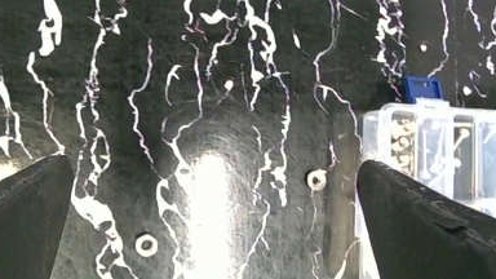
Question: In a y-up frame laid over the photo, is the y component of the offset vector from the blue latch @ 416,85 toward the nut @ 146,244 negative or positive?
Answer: negative

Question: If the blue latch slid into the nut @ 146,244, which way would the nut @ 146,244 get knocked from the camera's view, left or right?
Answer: left

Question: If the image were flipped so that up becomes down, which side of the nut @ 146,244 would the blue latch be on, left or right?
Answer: right

